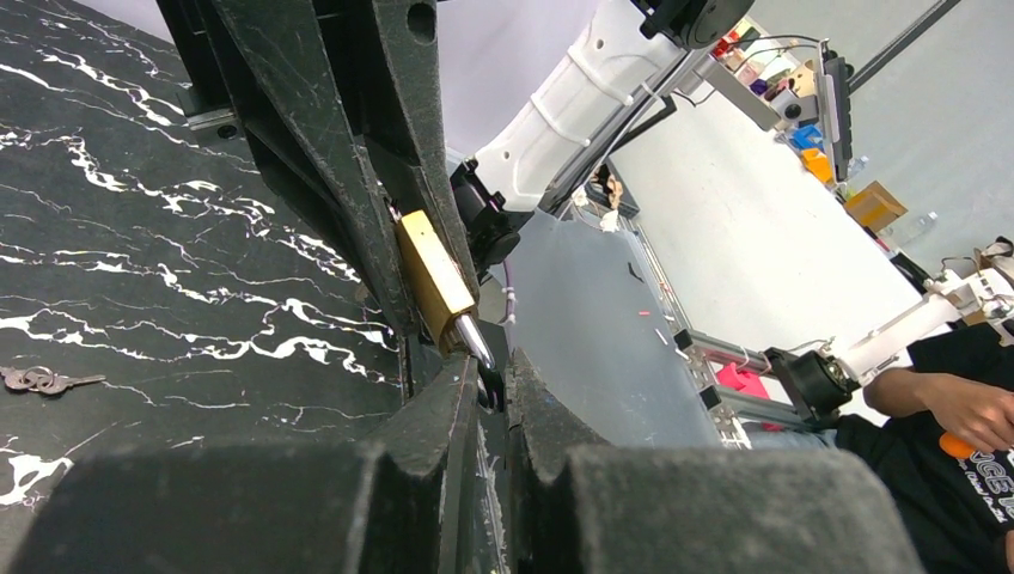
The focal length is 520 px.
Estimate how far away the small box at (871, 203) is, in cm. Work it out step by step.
Physical size ≈ 17.5 cm
Opposite edges: (862, 190), (888, 225)
Apparent size = √((888 - 862)² + (225 - 190)²) = 44 px
Distance = focal length · physical size / apparent size = 520 · 17.5 / 44 = 206.8 cm
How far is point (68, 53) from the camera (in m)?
0.484
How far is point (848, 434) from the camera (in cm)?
98.2
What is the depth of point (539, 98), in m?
0.453
